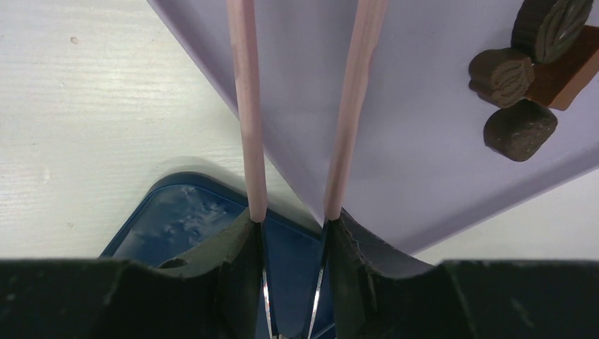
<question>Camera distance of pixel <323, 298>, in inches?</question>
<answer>9.3 in</answer>
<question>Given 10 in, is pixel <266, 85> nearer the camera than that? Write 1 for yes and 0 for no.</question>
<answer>1</answer>
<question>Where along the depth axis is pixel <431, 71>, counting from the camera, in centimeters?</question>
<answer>14.5 cm</answer>
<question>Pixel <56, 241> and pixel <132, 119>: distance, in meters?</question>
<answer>0.095 m</answer>
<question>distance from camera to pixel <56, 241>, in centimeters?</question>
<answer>17.2 cm</answer>
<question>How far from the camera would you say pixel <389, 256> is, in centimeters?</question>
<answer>7.9 cm</answer>
